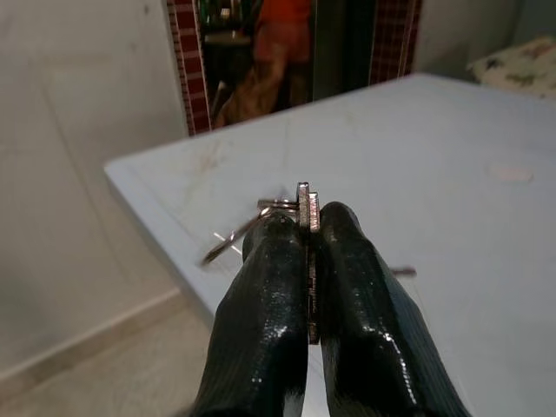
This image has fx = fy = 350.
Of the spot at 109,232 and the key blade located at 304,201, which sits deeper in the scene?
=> spot at 109,232
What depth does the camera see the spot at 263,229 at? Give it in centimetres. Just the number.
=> 8.4
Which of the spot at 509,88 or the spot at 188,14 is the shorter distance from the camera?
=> spot at 188,14
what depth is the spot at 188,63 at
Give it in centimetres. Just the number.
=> 86.2
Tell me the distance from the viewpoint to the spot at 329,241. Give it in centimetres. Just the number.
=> 7.8
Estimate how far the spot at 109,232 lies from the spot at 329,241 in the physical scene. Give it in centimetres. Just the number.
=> 96.4
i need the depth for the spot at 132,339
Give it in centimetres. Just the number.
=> 107.4
